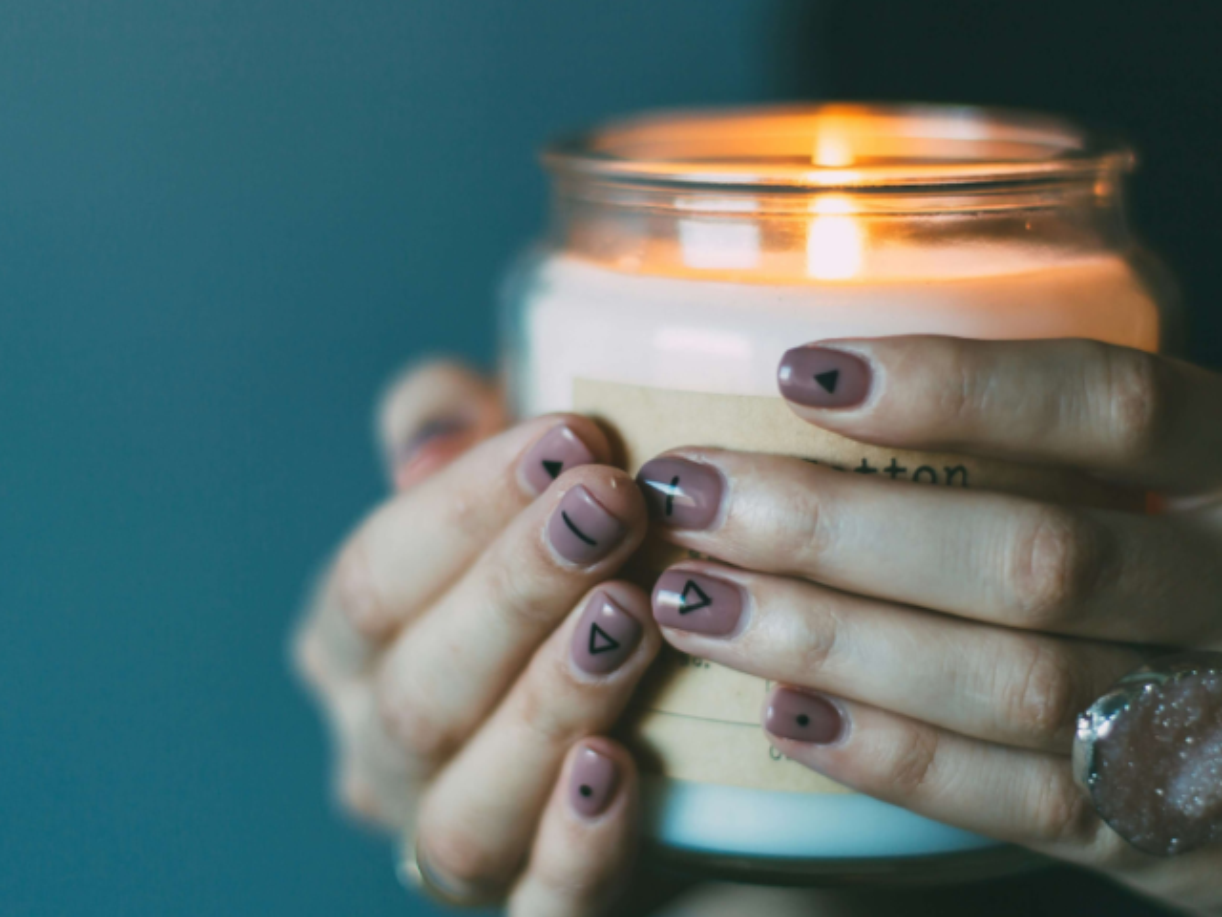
How wide should I open the fingers to get around the white wax at <745, 365>? 9.1 cm.
Can you tell whether the glass candle jar at <720, 327> is broader than 4 cm? Write 1 for yes and 0 for no. 1
How far apart are the glass candle jar at <720, 327> and the white wax at <745, 365> in real space, point to point? 0.6 cm.
